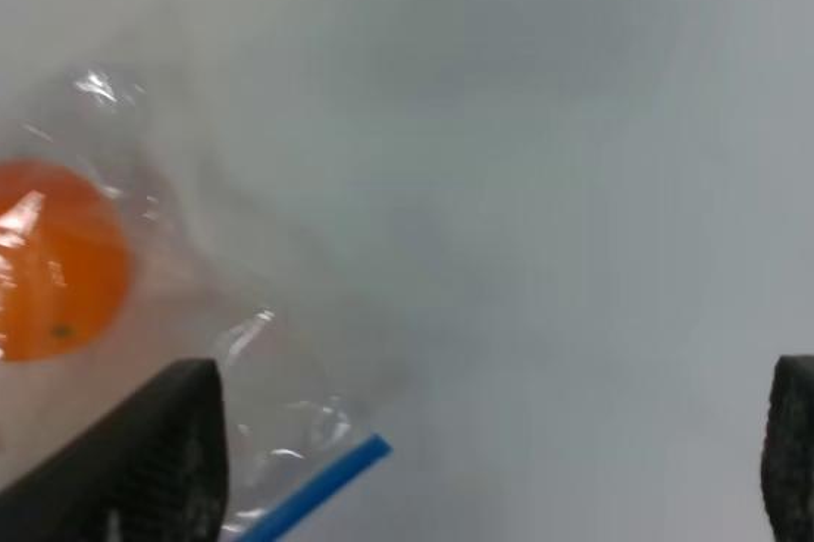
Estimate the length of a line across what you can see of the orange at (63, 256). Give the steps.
Physical size ≈ 7.5 cm
Endpoints: (63, 168), (63, 353)
Size in pixels = 353 - 168 = 185 px
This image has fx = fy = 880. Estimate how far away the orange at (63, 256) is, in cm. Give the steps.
Depth = focal length · physical size / size in pixels = 880 · 7.5 / 185 = 35.7 cm
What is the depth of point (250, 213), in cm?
37.1
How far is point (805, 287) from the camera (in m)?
0.328
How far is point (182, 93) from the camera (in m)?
0.399
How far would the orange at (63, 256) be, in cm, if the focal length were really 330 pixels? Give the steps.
Depth = focal length · physical size / size in pixels = 330 · 7.5 / 185 = 13.4 cm
